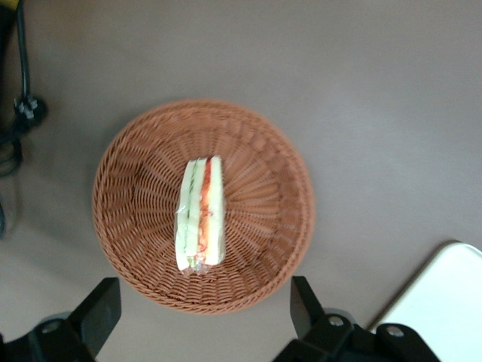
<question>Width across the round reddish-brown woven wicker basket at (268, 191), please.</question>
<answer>I'd put it at 11.6 in.</answer>
